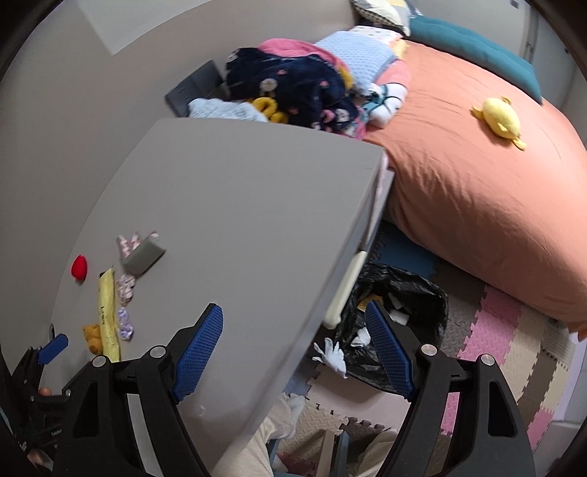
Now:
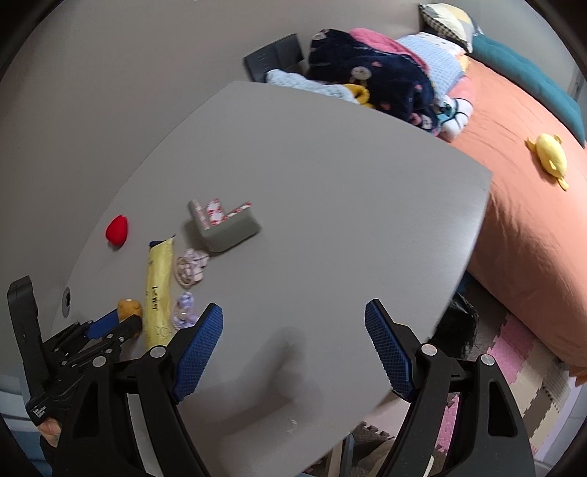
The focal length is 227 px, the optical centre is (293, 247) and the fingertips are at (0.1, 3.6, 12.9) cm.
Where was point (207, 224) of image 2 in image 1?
[129, 253]
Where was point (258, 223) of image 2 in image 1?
[159, 247]
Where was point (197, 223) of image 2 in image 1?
[120, 254]
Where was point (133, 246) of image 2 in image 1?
[92, 279]
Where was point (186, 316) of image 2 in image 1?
[123, 326]
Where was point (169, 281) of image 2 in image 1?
[113, 301]
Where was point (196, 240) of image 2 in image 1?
[125, 267]
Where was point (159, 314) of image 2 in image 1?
[106, 327]
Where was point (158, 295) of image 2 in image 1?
[104, 313]
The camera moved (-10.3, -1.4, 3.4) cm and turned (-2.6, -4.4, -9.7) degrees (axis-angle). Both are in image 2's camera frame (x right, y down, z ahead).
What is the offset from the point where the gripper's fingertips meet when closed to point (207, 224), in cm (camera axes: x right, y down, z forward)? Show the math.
In image 1: (129, 253)
Lens distortion: too large to triangulate
Estimated depth ≈ 21.1 cm
Right of the camera ≈ -8.5 cm
Down from the camera ≈ -2.3 cm
Offset = (right, down, depth) − fingertips = (-8.5, -2.3, 21.1) − (0.1, 3.6, 12.9) = (-8.6, -5.9, 8.2) cm
Would the fingertips close on that exact spot? no
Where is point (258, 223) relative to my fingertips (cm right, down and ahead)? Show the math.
In image 1: (159, 247)
Lens distortion: too large to triangulate
Estimated depth ≈ 20.6 cm
Right of the camera = (x − centre x) × depth ÷ focal length = (258 − 293) × 20.6 ÷ 227 = -3.2 cm
Down from the camera = (y − centre y) × depth ÷ focal length = (223 − 247) × 20.6 ÷ 227 = -2.2 cm
Offset = (right, down, depth) − fingertips = (-3.2, -2.2, 20.6) − (0.1, 3.6, 12.9) = (-3.3, -5.8, 7.7) cm
Would the fingertips close on that exact spot? no
